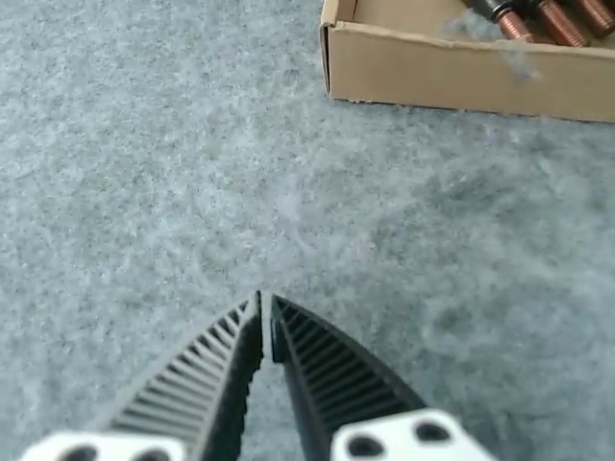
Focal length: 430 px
Q: Distance of point [14, 108] from the lens?
A: 0.227 meters.
Q: Estimate how far from the lens the box at [453, 68] is.
A: 0.163 meters.
Q: Point [498, 399] vs point [153, 118], which is nearer the lens?
A: Point [498, 399].
Q: Report the depth value at point [259, 116].
A: 0.200 meters.
